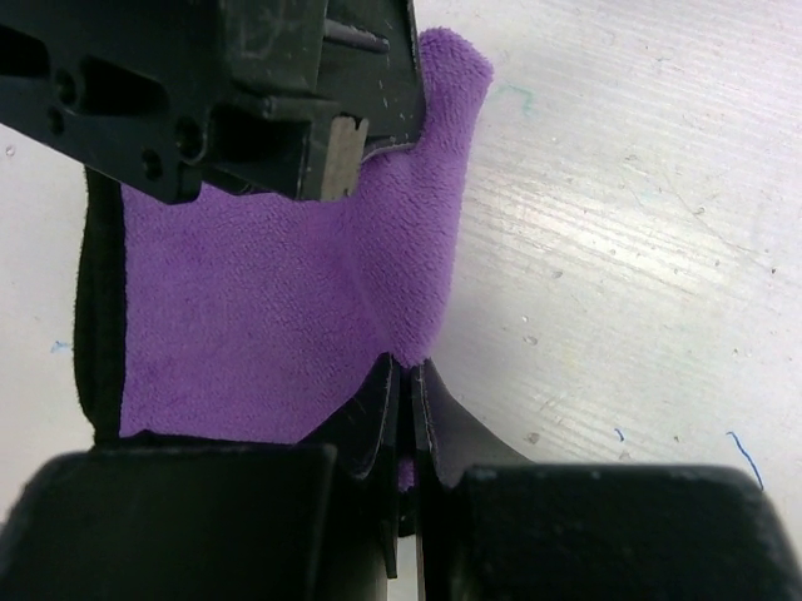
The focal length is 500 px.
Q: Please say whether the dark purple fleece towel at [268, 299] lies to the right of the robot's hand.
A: nope
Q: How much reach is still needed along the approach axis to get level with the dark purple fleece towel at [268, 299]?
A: roughly 3.4 centimetres
